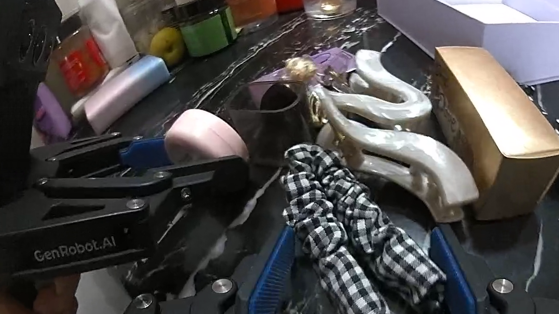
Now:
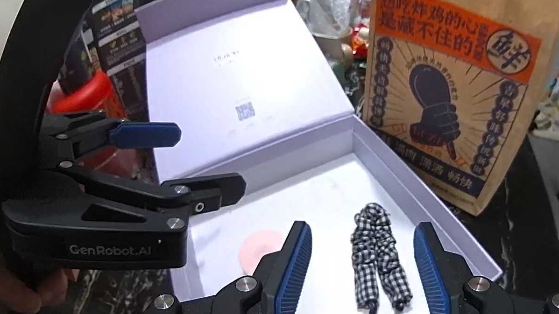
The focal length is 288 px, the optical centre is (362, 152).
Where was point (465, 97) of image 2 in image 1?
out of view
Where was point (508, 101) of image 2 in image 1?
out of view
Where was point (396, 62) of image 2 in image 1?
out of view
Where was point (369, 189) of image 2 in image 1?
[521, 16]
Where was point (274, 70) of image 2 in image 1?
out of view
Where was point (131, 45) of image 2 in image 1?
out of view
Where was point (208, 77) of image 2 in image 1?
out of view
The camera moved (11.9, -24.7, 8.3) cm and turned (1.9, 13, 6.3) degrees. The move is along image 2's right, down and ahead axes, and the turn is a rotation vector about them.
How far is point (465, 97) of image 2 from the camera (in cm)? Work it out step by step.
In image 1: out of view, so can't triangulate
Depth by eye ≈ 22.2 cm
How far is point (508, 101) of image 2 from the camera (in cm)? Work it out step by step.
In image 1: out of view, so can't triangulate
Depth by eye ≈ 19.8 cm
